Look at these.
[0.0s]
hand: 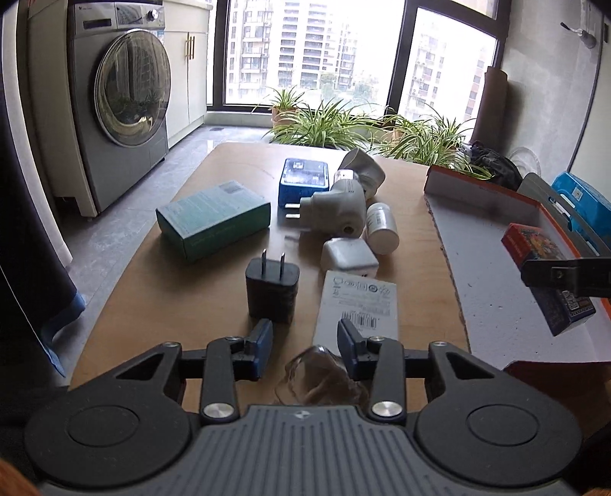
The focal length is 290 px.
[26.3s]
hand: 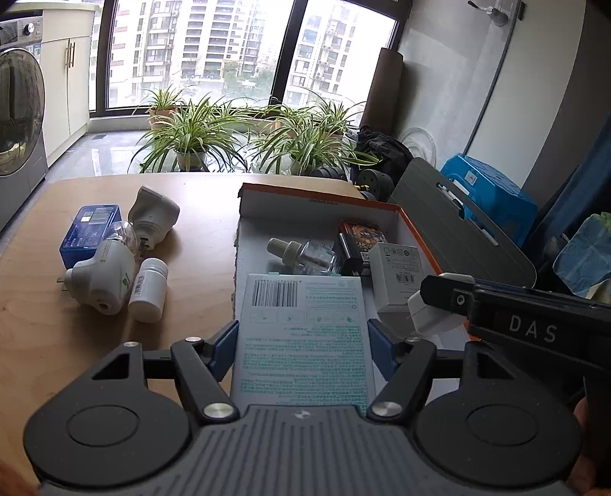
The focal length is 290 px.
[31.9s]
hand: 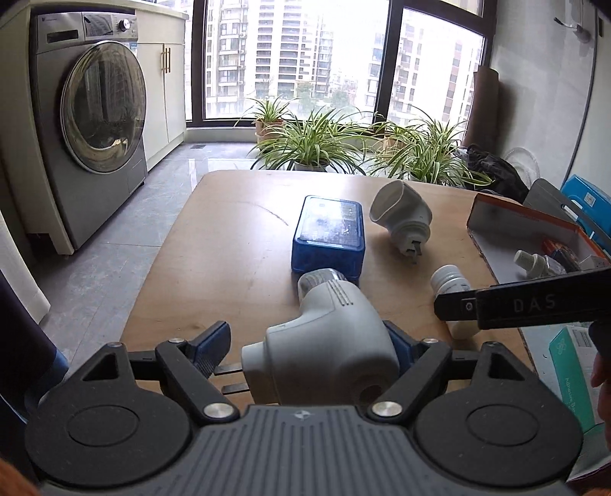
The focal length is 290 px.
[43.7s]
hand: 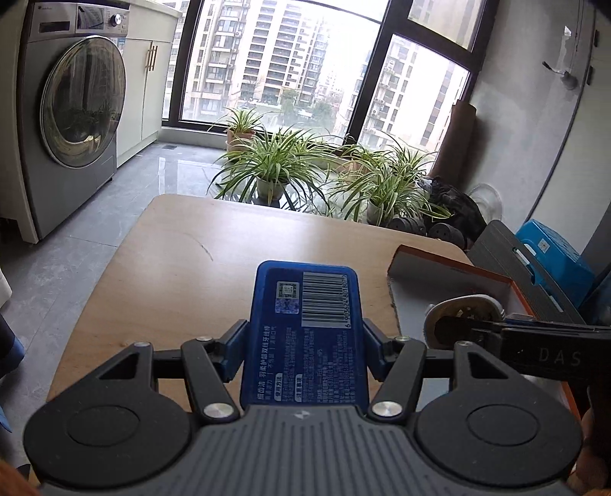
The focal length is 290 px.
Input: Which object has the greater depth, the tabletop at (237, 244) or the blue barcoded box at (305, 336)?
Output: tabletop
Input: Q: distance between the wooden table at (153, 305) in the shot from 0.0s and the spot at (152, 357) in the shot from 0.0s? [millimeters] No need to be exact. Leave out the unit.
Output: 138
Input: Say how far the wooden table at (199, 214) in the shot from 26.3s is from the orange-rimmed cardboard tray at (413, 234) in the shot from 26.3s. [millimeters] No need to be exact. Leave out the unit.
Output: 289
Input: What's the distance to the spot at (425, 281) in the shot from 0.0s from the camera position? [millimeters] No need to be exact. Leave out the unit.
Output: 266
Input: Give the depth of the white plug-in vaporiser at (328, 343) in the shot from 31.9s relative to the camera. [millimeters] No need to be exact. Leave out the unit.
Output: 107
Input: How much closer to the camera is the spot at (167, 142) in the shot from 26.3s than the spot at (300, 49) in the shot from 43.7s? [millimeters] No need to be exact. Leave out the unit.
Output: 407
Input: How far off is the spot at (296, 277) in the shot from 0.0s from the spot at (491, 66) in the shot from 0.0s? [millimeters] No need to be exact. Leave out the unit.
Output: 1937
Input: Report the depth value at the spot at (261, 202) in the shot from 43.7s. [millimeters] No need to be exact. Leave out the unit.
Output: 1215
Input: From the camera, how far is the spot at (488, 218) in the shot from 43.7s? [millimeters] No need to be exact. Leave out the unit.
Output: 1359
